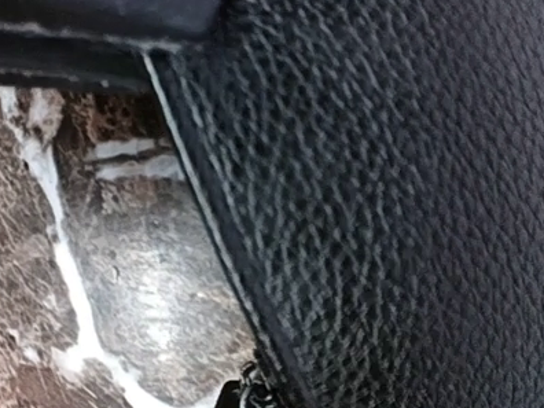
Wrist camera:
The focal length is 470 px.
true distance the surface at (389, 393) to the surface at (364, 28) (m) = 0.060
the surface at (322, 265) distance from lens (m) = 0.071
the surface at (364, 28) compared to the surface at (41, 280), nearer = surface at (364, 28)
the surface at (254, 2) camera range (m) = 0.065
